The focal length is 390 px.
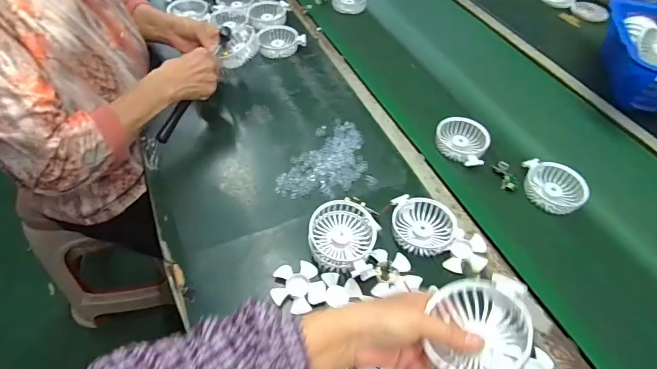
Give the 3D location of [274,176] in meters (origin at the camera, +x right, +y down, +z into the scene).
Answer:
(-0.089, -0.013, 0.642)

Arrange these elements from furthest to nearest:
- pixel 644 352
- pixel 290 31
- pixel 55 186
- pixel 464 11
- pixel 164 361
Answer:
pixel 464 11 → pixel 290 31 → pixel 644 352 → pixel 55 186 → pixel 164 361

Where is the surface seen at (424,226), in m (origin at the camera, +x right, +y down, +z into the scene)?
(0.142, 0.063, 0.572)

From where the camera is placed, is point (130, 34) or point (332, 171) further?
point (130, 34)

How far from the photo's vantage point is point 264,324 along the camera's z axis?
1.064ft

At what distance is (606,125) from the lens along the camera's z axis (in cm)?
83.4

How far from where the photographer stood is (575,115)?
88.6 cm

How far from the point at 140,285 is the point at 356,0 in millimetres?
1054

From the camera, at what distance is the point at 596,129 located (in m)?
0.855

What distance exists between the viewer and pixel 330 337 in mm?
335

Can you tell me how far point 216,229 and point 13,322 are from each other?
1.219m

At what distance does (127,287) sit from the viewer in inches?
46.25

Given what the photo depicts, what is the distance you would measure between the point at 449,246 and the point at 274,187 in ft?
0.939

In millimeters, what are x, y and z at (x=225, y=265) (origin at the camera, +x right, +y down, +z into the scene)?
(-147, 115, 552)

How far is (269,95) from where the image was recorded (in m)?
0.792

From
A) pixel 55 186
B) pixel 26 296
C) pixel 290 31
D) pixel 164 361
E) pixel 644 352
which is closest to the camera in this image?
pixel 164 361

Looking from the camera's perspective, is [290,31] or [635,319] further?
[290,31]

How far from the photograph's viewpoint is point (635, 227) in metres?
0.818

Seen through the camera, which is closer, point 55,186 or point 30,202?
point 55,186

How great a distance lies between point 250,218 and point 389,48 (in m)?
0.578

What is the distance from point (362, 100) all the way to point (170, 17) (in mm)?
414

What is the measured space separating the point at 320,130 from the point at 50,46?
42.5 cm

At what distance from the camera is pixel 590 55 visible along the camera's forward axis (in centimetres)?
101.5
